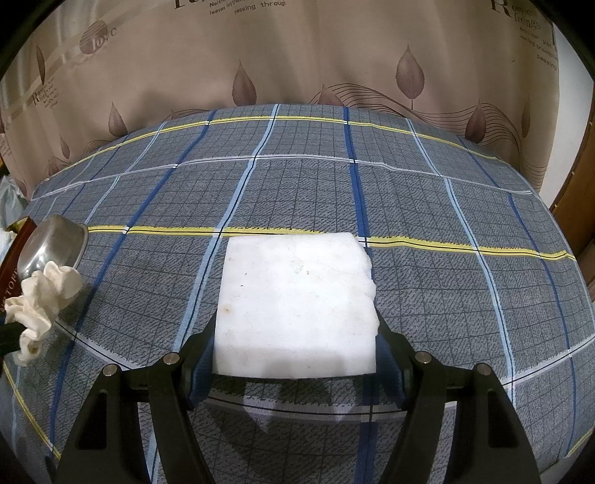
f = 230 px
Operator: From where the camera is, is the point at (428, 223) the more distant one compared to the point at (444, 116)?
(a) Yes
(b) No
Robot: (b)
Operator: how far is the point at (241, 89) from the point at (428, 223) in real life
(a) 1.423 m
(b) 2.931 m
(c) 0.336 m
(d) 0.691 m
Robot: (c)
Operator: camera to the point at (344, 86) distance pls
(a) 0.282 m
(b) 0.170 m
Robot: (a)
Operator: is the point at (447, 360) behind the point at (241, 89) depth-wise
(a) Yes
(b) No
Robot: (b)
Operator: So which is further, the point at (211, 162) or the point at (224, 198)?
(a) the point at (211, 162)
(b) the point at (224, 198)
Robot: (a)
